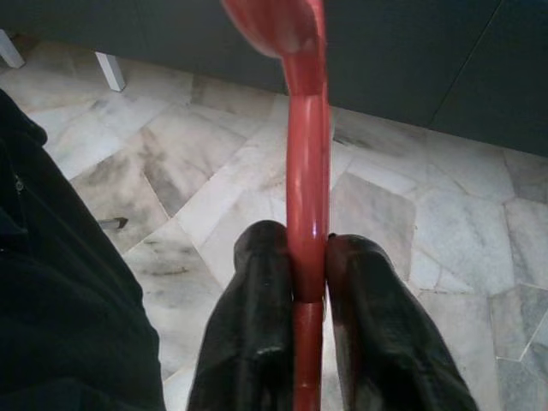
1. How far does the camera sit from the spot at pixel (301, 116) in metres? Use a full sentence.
The spot at pixel (301, 116) appears at a camera distance of 0.086 m.
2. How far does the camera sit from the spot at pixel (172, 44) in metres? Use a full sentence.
The spot at pixel (172, 44) appears at a camera distance of 0.905 m.
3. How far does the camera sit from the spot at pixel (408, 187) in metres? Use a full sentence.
The spot at pixel (408, 187) appears at a camera distance of 1.065 m.
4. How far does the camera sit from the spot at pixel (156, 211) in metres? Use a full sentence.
The spot at pixel (156, 211) appears at a camera distance of 0.968 m.
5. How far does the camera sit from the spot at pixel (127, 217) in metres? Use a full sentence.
The spot at pixel (127, 217) appears at a camera distance of 0.954 m.
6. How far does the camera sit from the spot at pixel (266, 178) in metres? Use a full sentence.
The spot at pixel (266, 178) appears at a camera distance of 1.048 m.
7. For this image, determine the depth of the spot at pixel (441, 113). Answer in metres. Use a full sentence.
The spot at pixel (441, 113) lies at roughly 0.849 m from the camera.
